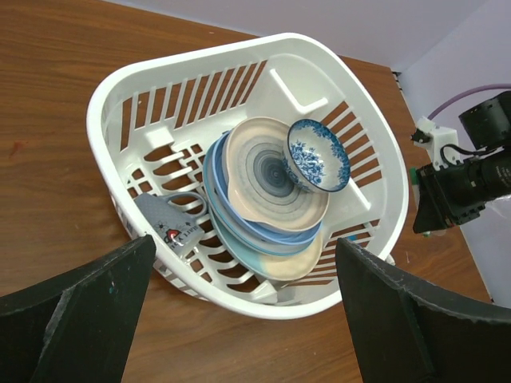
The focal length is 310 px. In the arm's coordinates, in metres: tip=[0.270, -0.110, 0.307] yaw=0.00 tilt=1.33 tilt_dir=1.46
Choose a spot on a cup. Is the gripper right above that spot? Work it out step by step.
Cup: pixel (174, 225)
Going straight down, the gripper lands at: (151, 310)
Gap right in the picture ≈ 0.002 m
Gap up in the picture ≈ 0.087 m
Picture right, in the arm's axes = (cos(yaw), sin(yaw)) = (cos(0.00), sin(0.00)) = (1.000, 0.000)
Picture up, in the arm's axes = (-sin(yaw), cos(yaw)) = (0.000, 1.000)
Move = gap right × picture right + gap up × picture up = 0.002 × (1.000, 0.000) + 0.087 × (0.000, 1.000) = (0.002, 0.087) m
Target = tip + move = (0.270, -0.110) + (0.002, 0.087) = (0.272, -0.023) m
Distance to move = √(0.002² + 0.087²) = 0.087 m
Lined up (within 0.02 m)? 0.087 ≥ 0.02, so no
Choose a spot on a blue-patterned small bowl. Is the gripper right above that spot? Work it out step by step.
Blue-patterned small bowl: pixel (316, 163)
Going straight down, the gripper lands at: (151, 310)
Gap right in the picture ≈ 0.213 m
Gap up in the picture ≈ 0.228 m
Picture right, in the arm's axes = (cos(yaw), sin(yaw)) = (cos(0.00), sin(0.00)) = (1.000, 0.000)
Picture up, in the arm's axes = (-sin(yaw), cos(yaw)) = (0.000, 1.000)
Move = gap right × picture right + gap up × picture up = 0.213 × (1.000, 0.000) + 0.228 × (0.000, 1.000) = (0.213, 0.228) m
Target = tip + move = (0.270, -0.110) + (0.213, 0.228) = (0.483, 0.118) m
Distance to move = √(0.213² + 0.228²) = 0.312 m
Lined up (within 0.02 m)? 0.312 ≥ 0.02, so no
